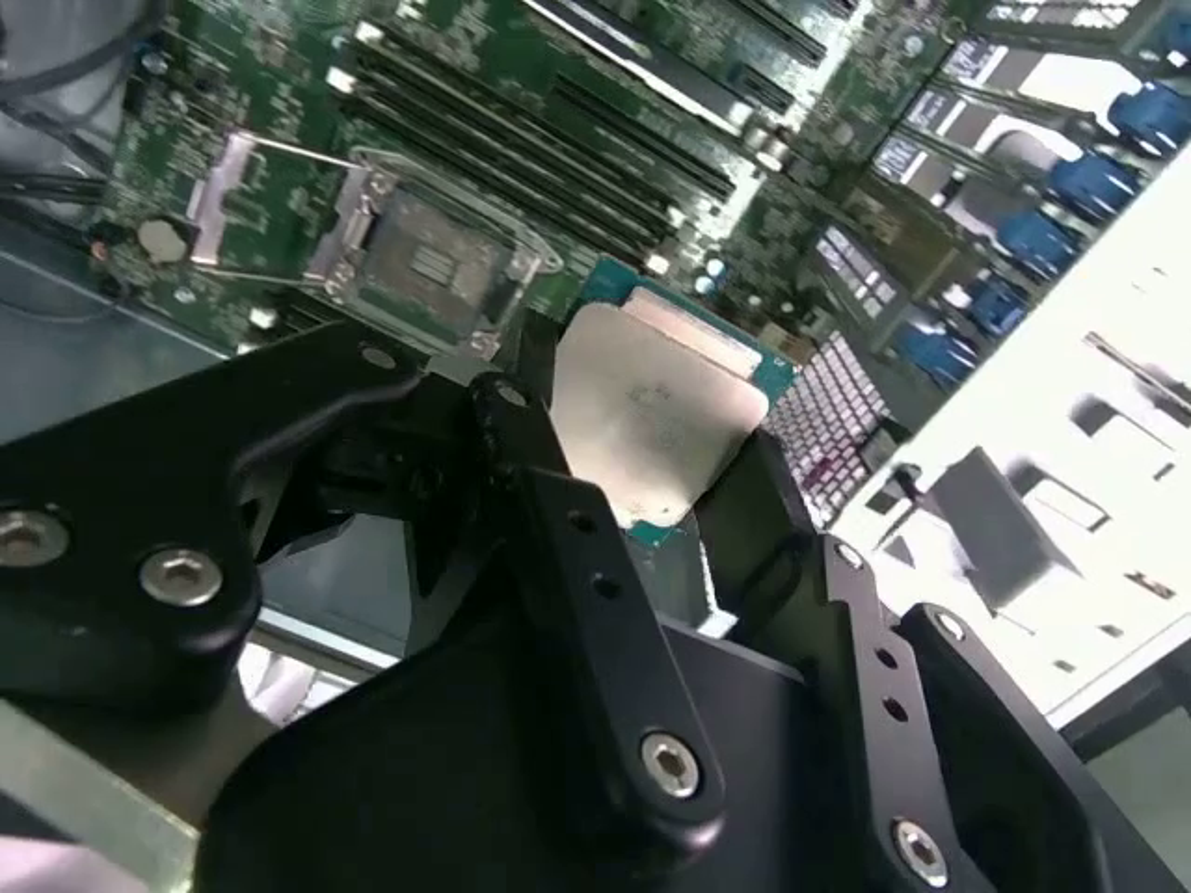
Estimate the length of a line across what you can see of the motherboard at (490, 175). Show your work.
Physical size ≈ 33.0 cm
Opposite edges: (112, 175), (860, 175)
Size in pixels = 860 - 112 = 748 px
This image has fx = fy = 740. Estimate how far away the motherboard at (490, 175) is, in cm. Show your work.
Distance = focal length * physical size / size in pixels = 740 * 33.0 / 748 = 32.6 cm
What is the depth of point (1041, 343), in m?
0.197
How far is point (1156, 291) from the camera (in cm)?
35.6
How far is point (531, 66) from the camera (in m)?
0.299
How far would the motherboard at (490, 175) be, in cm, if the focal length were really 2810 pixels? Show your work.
Distance = focal length * physical size / size in pixels = 2810 * 33.0 / 748 = 124.0 cm
